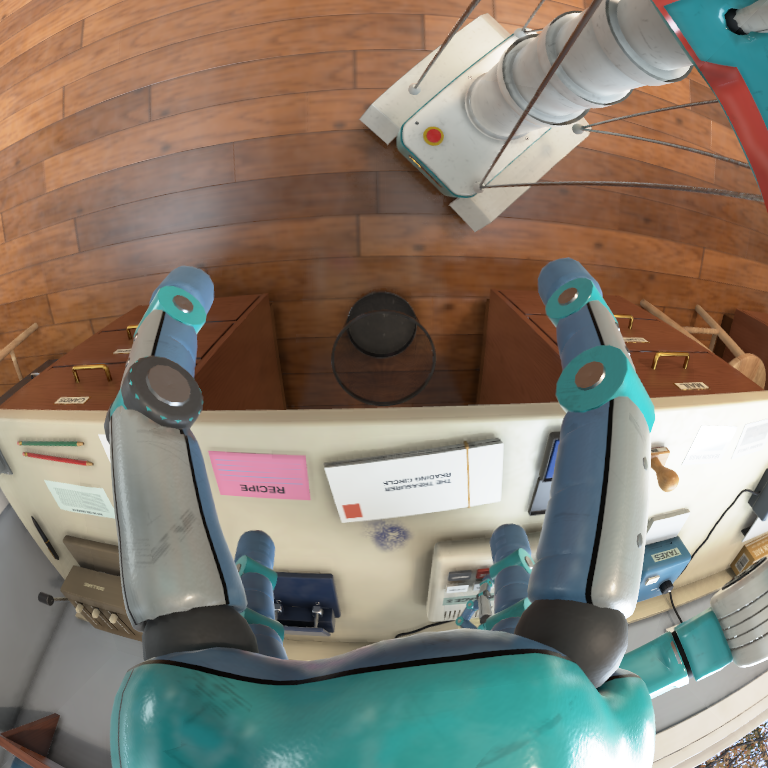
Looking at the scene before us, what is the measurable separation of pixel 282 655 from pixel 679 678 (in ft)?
1.332

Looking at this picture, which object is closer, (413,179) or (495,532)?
(495,532)

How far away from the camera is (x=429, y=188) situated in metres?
1.032

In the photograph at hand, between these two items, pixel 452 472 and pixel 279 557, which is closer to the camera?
pixel 452 472

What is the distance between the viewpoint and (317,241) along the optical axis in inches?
43.24

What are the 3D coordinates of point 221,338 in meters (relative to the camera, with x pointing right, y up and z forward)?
(-0.342, 0.096, 0.779)

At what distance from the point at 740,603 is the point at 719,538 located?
2.130ft

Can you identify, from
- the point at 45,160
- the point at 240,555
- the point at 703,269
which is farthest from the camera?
the point at 703,269

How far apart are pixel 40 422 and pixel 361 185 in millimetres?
971

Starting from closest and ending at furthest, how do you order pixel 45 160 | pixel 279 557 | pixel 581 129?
pixel 279 557
pixel 581 129
pixel 45 160

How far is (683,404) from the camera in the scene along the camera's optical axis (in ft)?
1.501

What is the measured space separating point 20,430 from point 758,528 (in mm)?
1529

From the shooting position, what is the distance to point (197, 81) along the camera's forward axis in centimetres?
83.4

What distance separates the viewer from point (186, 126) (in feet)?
2.954

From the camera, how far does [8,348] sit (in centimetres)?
101.8

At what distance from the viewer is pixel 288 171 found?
99.5 centimetres

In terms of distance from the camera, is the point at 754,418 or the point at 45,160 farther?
the point at 45,160

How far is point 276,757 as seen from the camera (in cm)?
2.2

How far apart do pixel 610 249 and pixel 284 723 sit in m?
1.409

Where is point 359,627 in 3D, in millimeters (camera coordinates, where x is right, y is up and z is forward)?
(-48, -481, 676)

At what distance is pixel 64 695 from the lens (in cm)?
47.0

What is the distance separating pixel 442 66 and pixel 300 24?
447 millimetres

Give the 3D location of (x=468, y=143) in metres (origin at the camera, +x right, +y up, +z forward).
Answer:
(0.193, 0.549, 0.771)
